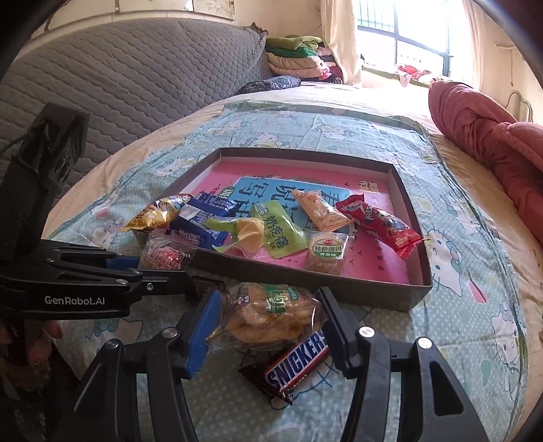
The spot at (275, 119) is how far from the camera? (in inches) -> 21.0 in
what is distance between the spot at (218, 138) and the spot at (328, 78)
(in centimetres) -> 160.5 cm
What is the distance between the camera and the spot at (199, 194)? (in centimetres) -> 23.6 cm
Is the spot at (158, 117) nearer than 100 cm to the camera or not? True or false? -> true
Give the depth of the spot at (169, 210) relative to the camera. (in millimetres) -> 222 mm
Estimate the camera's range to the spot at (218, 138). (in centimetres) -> 46.6 cm
